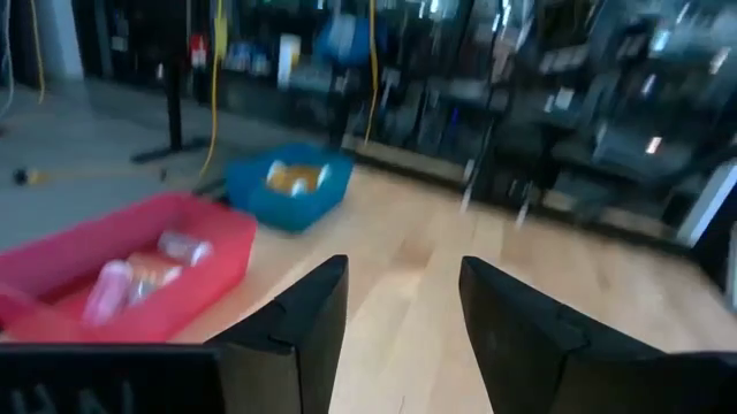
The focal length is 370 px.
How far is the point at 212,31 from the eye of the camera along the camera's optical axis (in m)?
2.195

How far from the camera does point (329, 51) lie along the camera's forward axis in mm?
2404

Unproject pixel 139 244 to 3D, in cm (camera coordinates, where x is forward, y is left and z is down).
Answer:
(40.3, 25.3, 3.5)

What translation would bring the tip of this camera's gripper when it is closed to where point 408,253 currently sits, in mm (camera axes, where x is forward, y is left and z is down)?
(420, -42, 40)

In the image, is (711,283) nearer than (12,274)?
No

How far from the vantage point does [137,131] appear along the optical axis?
9.485 feet

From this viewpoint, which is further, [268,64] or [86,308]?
[268,64]

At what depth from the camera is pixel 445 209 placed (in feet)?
2.272

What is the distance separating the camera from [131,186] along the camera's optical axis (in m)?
2.046

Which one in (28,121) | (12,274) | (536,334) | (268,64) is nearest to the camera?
(536,334)

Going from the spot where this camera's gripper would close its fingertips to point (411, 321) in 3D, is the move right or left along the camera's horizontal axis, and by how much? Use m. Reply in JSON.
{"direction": "right", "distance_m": 0.033}

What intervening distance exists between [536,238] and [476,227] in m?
0.109

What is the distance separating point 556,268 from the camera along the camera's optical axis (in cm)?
56.4

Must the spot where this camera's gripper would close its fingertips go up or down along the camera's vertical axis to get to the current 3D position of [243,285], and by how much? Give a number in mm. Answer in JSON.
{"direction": "down", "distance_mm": 61}

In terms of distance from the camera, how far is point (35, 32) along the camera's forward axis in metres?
3.215

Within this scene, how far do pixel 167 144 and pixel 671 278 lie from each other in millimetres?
3024

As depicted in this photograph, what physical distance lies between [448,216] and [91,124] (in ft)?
10.712

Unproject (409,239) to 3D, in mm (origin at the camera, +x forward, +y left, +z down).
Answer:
(565, -57, 42)

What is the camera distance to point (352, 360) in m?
0.341

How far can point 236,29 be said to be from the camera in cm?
254.6

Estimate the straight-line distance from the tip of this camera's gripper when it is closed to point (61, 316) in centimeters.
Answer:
26.5

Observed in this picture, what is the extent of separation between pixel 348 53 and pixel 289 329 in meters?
2.540

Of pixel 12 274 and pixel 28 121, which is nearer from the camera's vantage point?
pixel 12 274

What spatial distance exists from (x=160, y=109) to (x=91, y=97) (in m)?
0.668

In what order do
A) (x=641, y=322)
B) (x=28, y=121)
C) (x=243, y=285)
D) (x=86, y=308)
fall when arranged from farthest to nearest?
(x=28, y=121), (x=641, y=322), (x=243, y=285), (x=86, y=308)

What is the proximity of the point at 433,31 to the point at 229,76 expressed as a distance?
1.294 metres

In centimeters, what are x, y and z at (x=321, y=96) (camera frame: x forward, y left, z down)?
(215.9, 28.9, -67.4)
